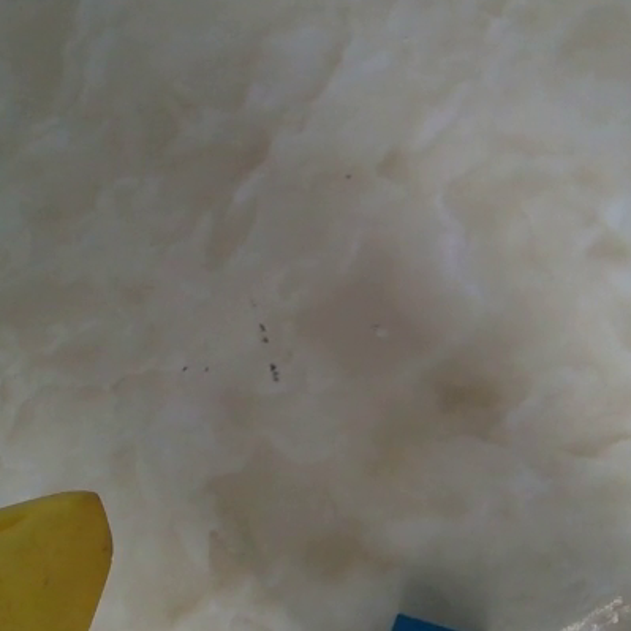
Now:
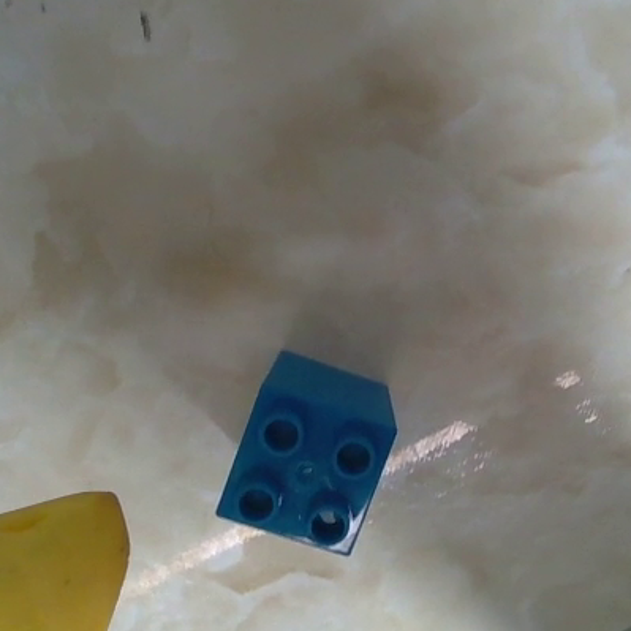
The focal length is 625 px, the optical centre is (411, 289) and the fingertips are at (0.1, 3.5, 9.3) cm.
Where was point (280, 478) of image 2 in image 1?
out of view
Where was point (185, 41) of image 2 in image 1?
[304, 378]
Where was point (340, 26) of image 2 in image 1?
[414, 350]
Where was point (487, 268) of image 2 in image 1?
[560, 531]
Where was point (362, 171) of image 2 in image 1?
[445, 461]
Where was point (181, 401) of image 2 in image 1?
out of view
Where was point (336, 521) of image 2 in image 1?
out of view
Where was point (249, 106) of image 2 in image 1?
[353, 421]
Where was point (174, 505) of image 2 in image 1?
out of view
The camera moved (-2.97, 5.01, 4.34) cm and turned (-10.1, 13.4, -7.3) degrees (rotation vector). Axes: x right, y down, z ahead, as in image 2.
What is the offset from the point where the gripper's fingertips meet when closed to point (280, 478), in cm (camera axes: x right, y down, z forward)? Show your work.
Same point in image 1: out of view, so can't triangulate
Depth by eye ≈ 13.5 cm
Right of the camera = (x - centre x) × depth / focal length = (280 - 411) × 13.5 / 625 = -2.8 cm
Down from the camera = (y - centre y) × depth / focal length = (478 - 289) × 13.5 / 625 = 4.1 cm
From the fingertips = (right, down, depth) - fingertips = (-2.8, 4.1, 13.5) - (0.1, 3.5, 9.3) = (-2.9, 0.6, 4.2) cm
Is that point where the fingertips would close? no
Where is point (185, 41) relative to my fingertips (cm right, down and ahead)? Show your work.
Same point in image 1: (304, 378)
Lens distortion: small
Corrected for the turn = (304, 378) rotated by (10.1, -13.4, 7.3) degrees = (142, 244)
Shift in y = 244 - 41 = 203 px
Pixels from centre = 244 - 289 = -45 px
Depth = (focal length × move down - pixels from centre × move ahead) / shift = (625 × 5.01 - (-45) × 4.34) / 203 = (3131.25 - (-195.3)) / 203 = 3326.55 / 203 = 16.4 cm
Right of the camera = (x - centre x) × depth / focal length = (185 - 411) × 16.4 / 625 = -5.9 cm
Down from the camera = (y - centre y) × depth / focal length = (41 - 289) × 16.4 / 625 = -6.5 cm
From the fingertips = (right, down, depth) - fingertips = (-5.9, -6.5, 16.4) - (0.1, 3.5, 9.3) = (-6.0, -10.0, 7.1) cm
Is that point where the fingertips would close? no
